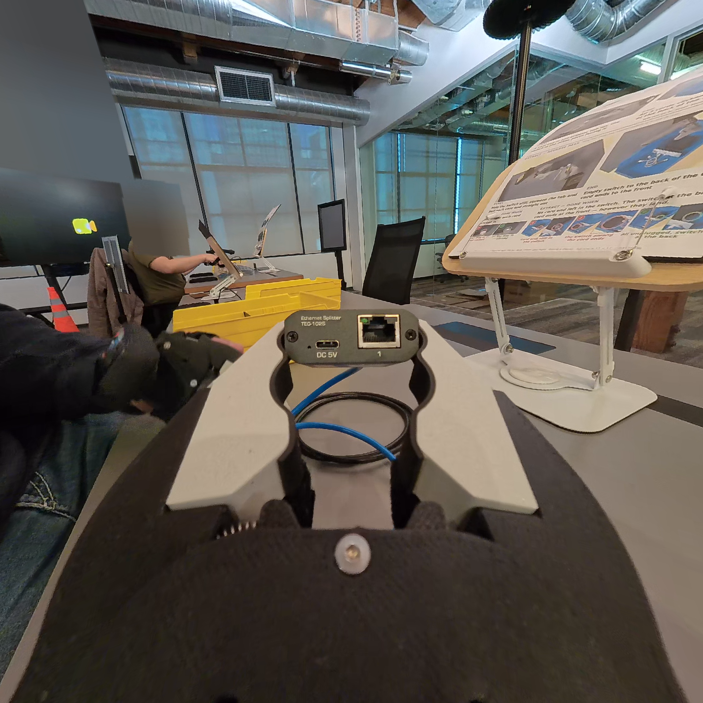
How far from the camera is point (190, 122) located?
4.26 metres

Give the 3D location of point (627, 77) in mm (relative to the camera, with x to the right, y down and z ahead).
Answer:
(3158, -3146, 3381)

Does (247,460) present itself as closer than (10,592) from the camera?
Yes

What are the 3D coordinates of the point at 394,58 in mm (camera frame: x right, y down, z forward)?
(520, -3572, 3599)

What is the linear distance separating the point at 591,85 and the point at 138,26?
5283 millimetres

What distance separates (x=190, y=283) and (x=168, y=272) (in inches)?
8.50

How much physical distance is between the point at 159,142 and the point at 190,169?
459 mm

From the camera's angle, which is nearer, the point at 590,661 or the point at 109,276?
the point at 590,661

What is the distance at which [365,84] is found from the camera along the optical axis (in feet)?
14.39

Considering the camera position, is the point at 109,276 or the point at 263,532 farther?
the point at 109,276

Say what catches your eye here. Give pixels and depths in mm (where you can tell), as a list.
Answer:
- black coil (354, 459): 281 mm
- small dark switch (323, 334): 115 mm
- white document stand (570, 395): 373 mm
- blue cord (342, 430)

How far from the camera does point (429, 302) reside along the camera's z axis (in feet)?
13.94

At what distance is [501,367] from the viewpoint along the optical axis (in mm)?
469

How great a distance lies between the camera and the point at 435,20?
2793 mm

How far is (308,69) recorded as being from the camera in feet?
13.81

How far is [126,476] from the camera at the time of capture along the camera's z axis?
65 mm

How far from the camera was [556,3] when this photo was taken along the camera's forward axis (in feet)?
4.56

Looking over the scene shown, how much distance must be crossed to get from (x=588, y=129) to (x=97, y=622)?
2.047 feet
